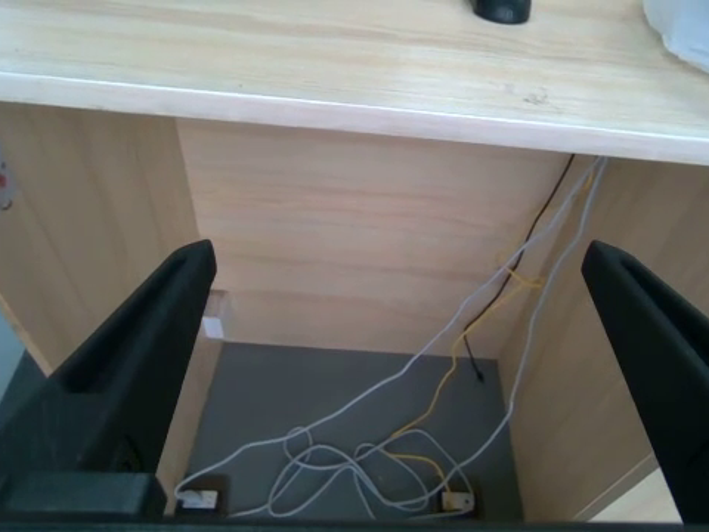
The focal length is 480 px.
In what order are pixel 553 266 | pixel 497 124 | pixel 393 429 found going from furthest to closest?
pixel 393 429
pixel 553 266
pixel 497 124

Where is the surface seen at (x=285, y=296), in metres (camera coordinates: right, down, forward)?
(-0.159, 0.073, 1.180)

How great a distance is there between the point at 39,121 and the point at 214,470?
0.86 meters

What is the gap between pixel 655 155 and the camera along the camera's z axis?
293mm

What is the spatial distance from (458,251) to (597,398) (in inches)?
15.28

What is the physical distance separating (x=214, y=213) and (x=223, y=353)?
459mm

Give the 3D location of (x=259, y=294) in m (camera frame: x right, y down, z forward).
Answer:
(-0.223, 0.069, 1.184)

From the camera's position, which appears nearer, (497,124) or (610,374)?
(497,124)

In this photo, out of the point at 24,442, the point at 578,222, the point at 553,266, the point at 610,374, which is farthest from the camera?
the point at 553,266

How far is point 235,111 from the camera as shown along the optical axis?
286mm

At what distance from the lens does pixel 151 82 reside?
0.945 ft

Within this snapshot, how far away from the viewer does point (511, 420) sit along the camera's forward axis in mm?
1182

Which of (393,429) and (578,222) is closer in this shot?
(578,222)

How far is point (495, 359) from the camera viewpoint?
131.6cm

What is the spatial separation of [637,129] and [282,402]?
108.0 cm

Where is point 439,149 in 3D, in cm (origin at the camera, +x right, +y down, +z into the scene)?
(15.2, -20.4, 88.0)

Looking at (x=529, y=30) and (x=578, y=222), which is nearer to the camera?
(x=529, y=30)

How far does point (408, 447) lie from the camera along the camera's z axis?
1.16 m

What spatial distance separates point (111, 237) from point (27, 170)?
18.6cm

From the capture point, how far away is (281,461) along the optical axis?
113.4 centimetres

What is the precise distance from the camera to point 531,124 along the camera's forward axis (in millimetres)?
285

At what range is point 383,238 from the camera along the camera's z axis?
103.7 centimetres

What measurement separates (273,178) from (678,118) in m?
0.72
